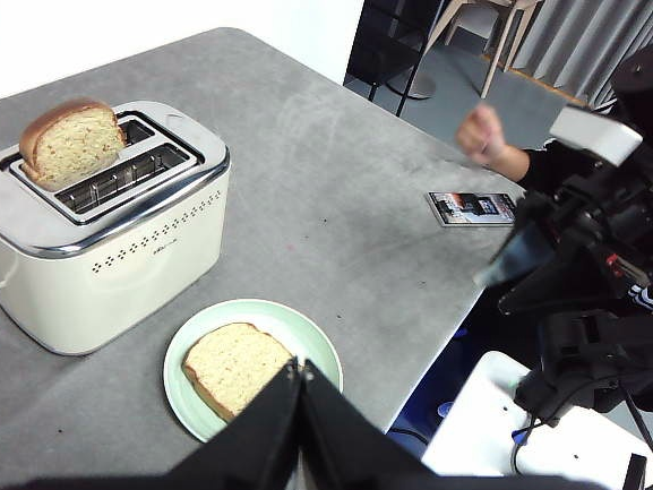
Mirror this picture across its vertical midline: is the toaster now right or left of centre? right
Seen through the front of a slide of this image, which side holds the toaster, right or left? left
